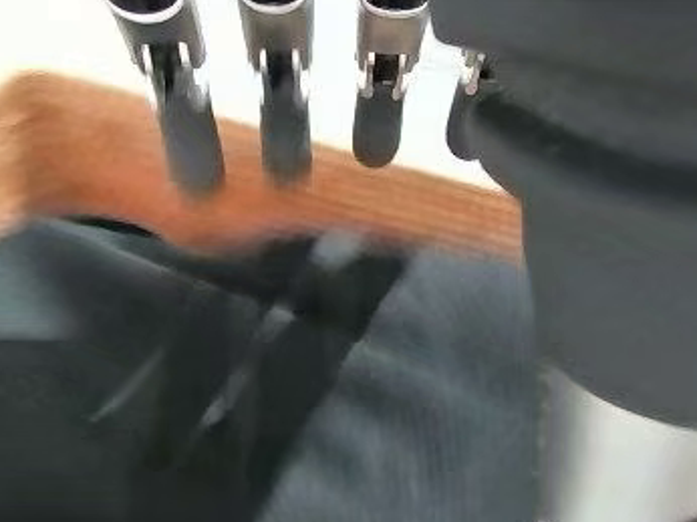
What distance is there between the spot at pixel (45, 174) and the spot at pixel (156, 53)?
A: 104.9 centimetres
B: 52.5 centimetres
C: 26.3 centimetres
C
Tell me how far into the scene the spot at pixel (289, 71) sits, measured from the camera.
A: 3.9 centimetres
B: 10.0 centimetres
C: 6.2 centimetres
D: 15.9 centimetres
D
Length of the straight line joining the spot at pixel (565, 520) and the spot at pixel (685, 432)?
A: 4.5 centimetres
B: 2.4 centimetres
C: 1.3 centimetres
B
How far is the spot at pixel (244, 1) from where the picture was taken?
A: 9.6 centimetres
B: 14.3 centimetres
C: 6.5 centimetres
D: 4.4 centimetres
B
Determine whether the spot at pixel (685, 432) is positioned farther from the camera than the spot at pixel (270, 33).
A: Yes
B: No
B
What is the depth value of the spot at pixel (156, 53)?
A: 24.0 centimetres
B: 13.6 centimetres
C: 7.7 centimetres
B
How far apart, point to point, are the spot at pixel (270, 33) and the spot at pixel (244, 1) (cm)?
0.9 centimetres
